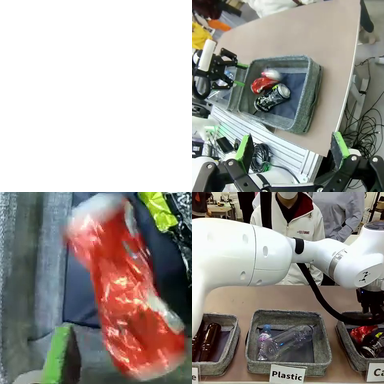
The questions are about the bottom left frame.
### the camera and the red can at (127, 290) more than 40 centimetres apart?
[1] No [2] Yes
1

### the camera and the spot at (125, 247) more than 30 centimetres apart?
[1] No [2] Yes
1

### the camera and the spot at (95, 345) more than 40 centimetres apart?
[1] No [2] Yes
1

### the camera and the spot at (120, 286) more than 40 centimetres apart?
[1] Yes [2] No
2

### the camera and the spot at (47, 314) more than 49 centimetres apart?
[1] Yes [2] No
2

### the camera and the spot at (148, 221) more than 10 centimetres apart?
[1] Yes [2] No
1

